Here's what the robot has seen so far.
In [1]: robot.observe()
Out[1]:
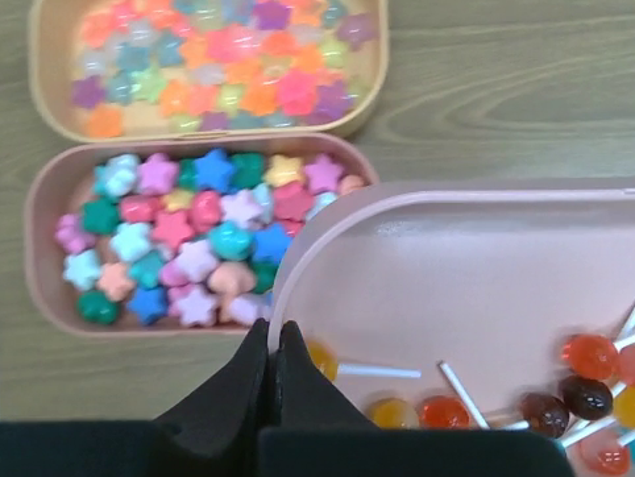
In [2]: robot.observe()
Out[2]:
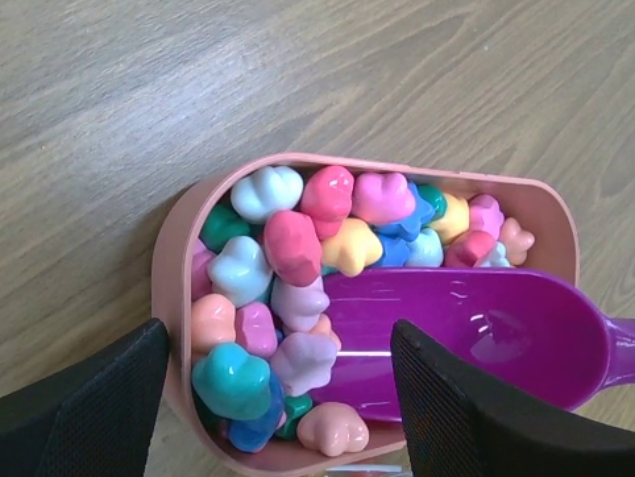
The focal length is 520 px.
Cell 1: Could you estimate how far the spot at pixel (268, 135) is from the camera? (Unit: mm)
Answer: Its depth is about 269mm.
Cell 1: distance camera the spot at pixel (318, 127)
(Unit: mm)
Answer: It's roughly 265mm from the lens.
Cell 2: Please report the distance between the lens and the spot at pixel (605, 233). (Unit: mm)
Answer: The camera is 336mm from the spot at pixel (605, 233).
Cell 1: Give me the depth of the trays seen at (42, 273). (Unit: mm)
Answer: Looks like 277mm.
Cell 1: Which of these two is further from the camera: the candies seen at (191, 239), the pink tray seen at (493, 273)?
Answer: The candies is the farther one.
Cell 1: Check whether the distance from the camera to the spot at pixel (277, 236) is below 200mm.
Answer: No
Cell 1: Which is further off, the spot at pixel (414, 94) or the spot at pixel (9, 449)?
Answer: Looks like the spot at pixel (414, 94).
